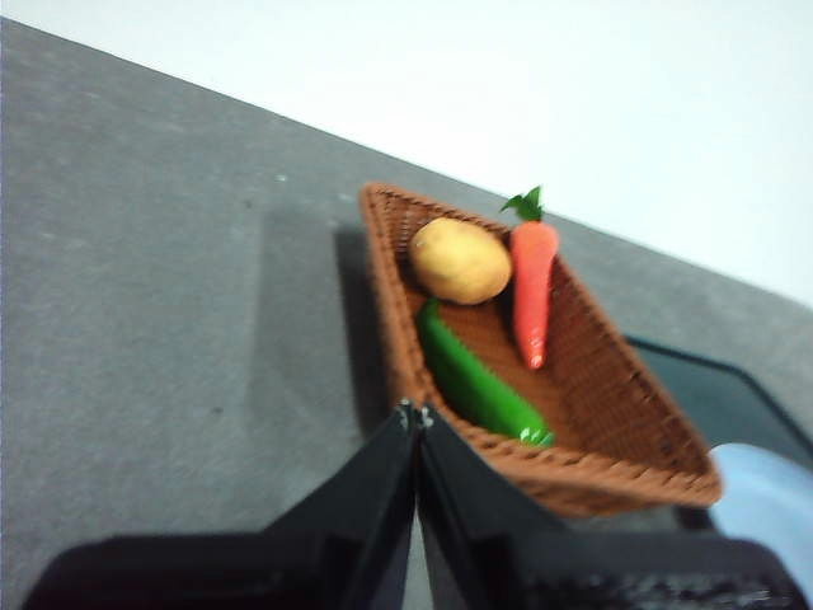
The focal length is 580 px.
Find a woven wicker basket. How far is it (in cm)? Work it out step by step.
Position in the image: (628, 451)
Edge pixels: (370, 259), (719, 494)
Size in pixels = √((719 − 370)² + (494 − 259)²) = 421 px
Physical size ≈ 23.8 cm
Distance = focal length × physical size / size in pixels = 580 × 23.8 / 421 = 32.8 cm
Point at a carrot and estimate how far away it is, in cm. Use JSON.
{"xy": [535, 240], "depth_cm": 48.5}
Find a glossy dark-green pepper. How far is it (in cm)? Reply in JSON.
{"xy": [475, 393], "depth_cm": 33.5}
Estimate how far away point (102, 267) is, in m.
0.344
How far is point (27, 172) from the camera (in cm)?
39.4
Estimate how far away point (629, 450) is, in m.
0.359
